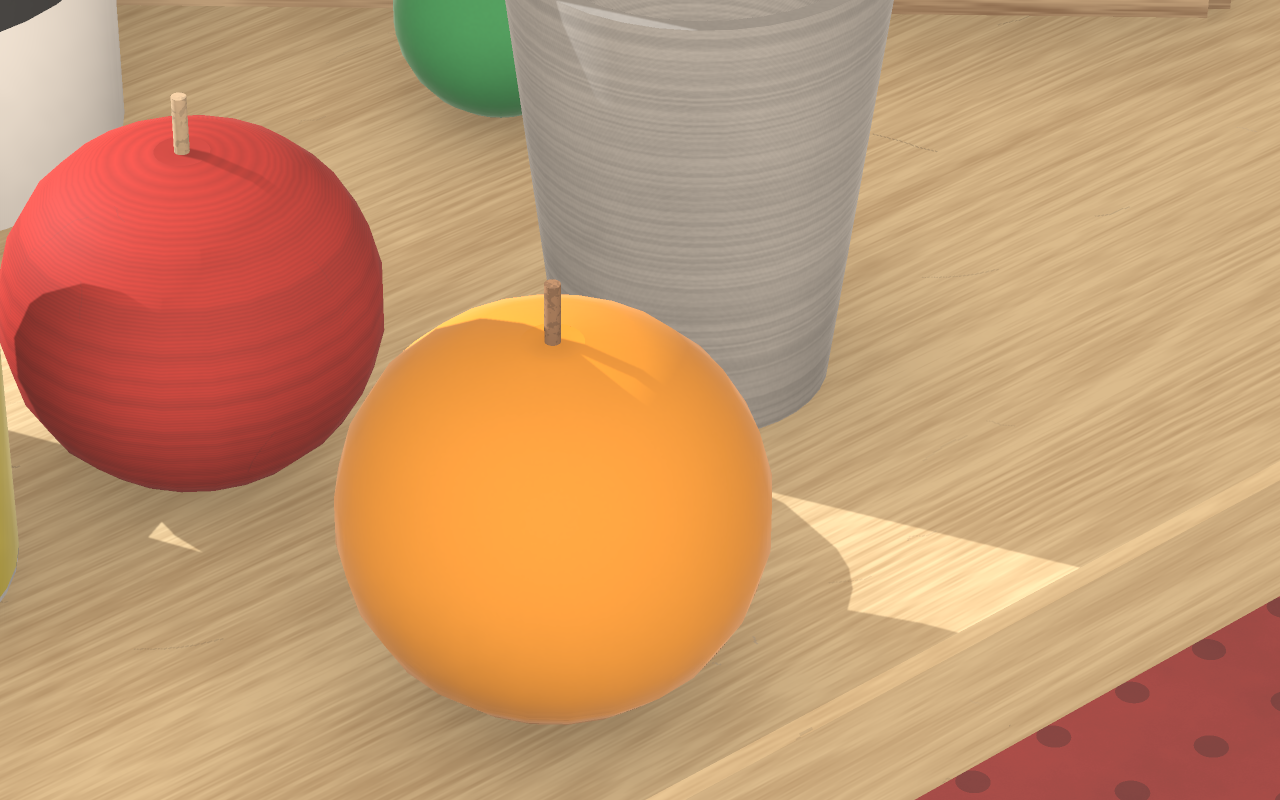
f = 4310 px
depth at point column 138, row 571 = 27.3 inches.
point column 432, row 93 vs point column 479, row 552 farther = Point column 432, row 93.
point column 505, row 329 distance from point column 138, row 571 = 3.5 inches.
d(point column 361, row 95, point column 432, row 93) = 0.5 inches.
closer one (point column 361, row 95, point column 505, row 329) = Point column 505, row 329.
